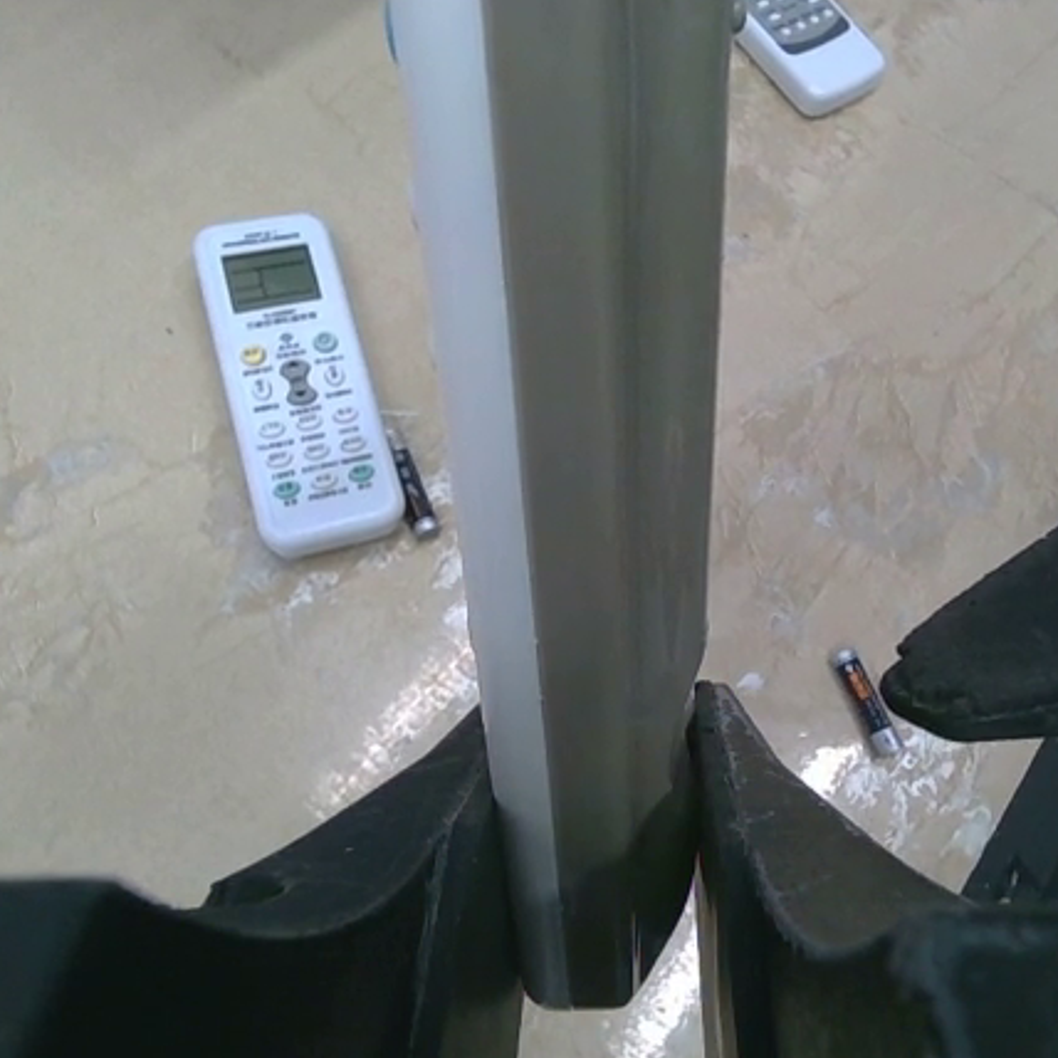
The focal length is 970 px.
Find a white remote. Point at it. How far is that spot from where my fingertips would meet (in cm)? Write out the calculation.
Where the fingertips would meet: pixel (617, 698), depth ≈ 14.8 cm
White remote: pixel (300, 396), depth ≈ 33.9 cm
Ahead = object depth - fingertip depth = 33.9 - 14.8 = 19.1 cm
Right of the fingertips ≈ -12.3 cm
Down from the fingertips ≈ -7.5 cm
Distance = sqrt(ahead^2 + right^2 + down^2) = sqrt(19.1^2 + (-12.3)^2 + (-7.5)^2) = 23.9 cm
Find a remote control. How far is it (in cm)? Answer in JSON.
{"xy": [812, 50], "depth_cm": 46.1}
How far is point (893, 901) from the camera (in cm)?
7.2
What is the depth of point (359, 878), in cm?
7.5
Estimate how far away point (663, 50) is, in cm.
6.2
